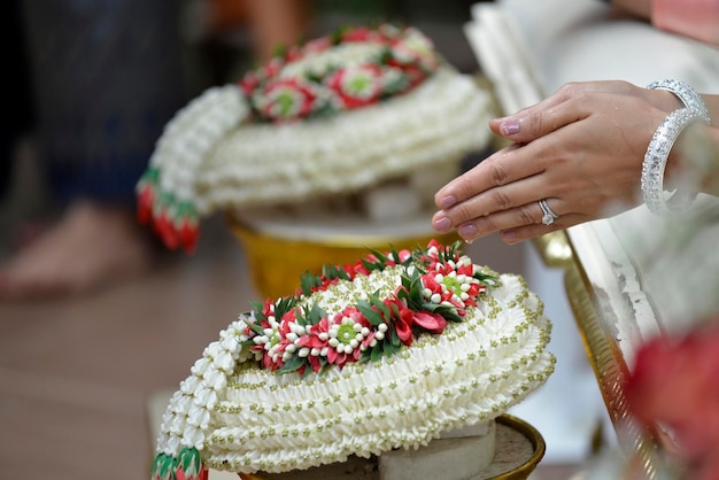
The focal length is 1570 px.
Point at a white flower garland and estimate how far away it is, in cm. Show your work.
Pixel: (361, 391)
Edges: (161, 435), (547, 342)
Apparent size = sqrt((547 - 161)**2 + (435 - 342)**2) = 397 px
Physical size ~ 21.5 cm
Distance from the camera = focal length * physical size / apparent size = 1570 * 21.5 / 397 = 85.0 cm
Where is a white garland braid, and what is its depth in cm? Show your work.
Pixel: (186, 163)
Edges: (156, 230), (222, 86)
Apparent size = sqrt((222 - 156)**2 + (230 - 86)**2) = 158 px
Physical size ~ 13.6 cm
Distance from the camera = focal length * physical size / apparent size = 1570 * 13.6 / 158 = 135.1 cm
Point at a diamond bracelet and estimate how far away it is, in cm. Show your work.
Pixel: (660, 159)
Edges: (655, 213), (679, 108)
Apparent size = sqrt((679 - 655)**2 + (213 - 108)**2) = 108 px
Physical size ~ 5.9 cm
Distance from the camera = focal length * physical size / apparent size = 1570 * 5.9 / 108 = 85.8 cm
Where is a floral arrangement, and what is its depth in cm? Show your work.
Pixel: (281, 100)
Edges: (139, 194), (415, 29)
Apparent size = sqrt((415 - 139)**2 + (194 - 29)**2) = 322 px
Physical size ~ 28.0 cm
Distance from the camera = focal length * physical size / apparent size = 1570 * 28.0 / 322 = 136.5 cm
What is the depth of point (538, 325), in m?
0.886
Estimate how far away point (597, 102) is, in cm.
87.3
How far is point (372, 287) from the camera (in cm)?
88.8
